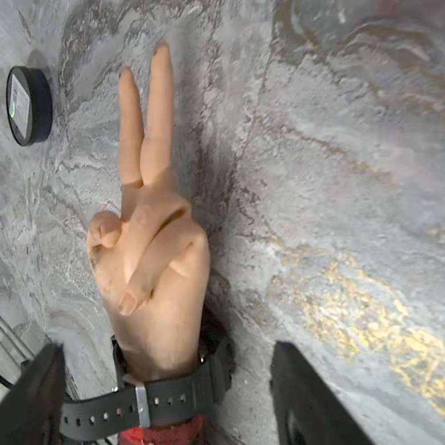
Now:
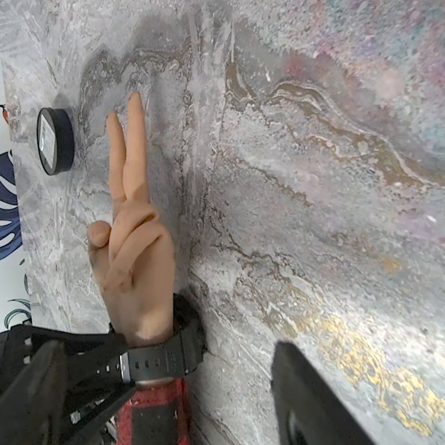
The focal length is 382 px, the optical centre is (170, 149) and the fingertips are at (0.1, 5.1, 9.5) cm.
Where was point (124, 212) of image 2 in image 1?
[146, 205]
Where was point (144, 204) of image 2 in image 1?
[170, 194]
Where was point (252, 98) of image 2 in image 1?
[313, 46]
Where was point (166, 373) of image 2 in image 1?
[192, 410]
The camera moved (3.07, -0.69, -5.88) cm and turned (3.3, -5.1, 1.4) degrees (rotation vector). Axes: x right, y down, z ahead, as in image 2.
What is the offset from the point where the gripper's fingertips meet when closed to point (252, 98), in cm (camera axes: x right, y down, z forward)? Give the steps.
Same point in image 1: (313, 46)
Lens distortion: small
With the camera's turn undone = (313, 46) rotated by (-3.3, 5.1, -1.4) degrees = (348, 62)
Parallax in x = 348 - 252 = 96 px
Pixels from centre = 348 - 170 = 178 px
Depth = (focal length · move right - pixels from centre · move ahead) / parallax = (382 · 3.07 - 178 · (-5.88)) / 96 = (1172.74 - (-1046.64)) / 96 = 2219.38 / 96 = 23.1 cm
Right of the camera ≈ 4.9 cm
Down from the camera ≈ -2.9 cm
Offset = (right, down, depth) - fingertips = (4.9, -2.9, 23.1) - (0.1, 5.1, 9.5) = (4.8, -8.0, 13.6) cm
Between the fingers? no
